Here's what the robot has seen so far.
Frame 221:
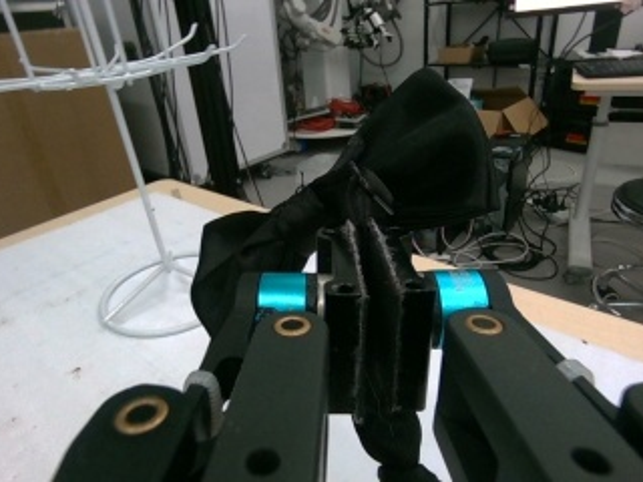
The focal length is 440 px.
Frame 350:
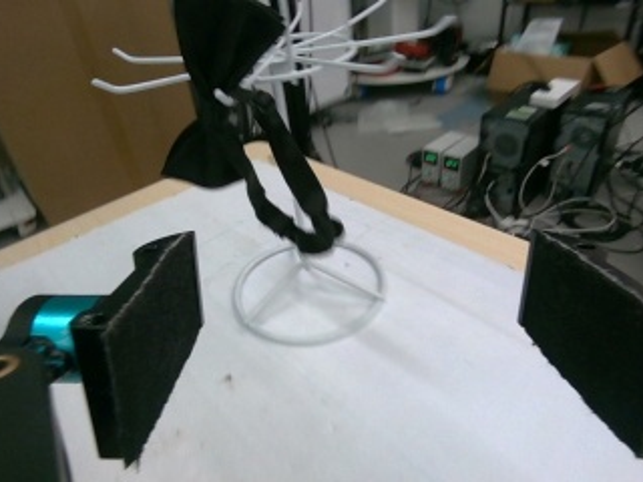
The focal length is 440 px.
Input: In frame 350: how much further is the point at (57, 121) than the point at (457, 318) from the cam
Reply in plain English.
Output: With the point at (457, 318) set to zero depth, the point at (57, 121) sits at 52.1 inches.
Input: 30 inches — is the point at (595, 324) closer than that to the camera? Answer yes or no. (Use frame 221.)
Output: Yes
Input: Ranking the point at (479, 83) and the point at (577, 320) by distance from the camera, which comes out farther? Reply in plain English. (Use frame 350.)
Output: Comparing the point at (479, 83) with the point at (577, 320), the object at greater depth is the point at (479, 83).
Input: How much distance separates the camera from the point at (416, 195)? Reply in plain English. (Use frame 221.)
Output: The z-distance from the camera to the point at (416, 195) is 4.6 inches.
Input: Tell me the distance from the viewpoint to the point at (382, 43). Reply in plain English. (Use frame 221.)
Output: The point at (382, 43) appears at a camera distance of 118.2 inches.
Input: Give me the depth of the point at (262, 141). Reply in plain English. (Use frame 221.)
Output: The range from the camera to the point at (262, 141) is 99.5 inches.
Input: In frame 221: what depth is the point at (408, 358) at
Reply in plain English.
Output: The point at (408, 358) appears at a camera distance of 3.2 inches.
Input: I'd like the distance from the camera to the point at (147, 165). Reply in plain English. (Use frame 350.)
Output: Judging by eye, the point at (147, 165) is 77.1 inches from the camera.
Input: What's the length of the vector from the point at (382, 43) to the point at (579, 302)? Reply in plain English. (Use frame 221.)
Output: The distance of the point at (382, 43) from the point at (579, 302) is about 90.0 inches.
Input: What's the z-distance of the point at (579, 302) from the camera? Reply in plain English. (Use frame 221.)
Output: Judging by eye, the point at (579, 302) is 53.9 inches from the camera.
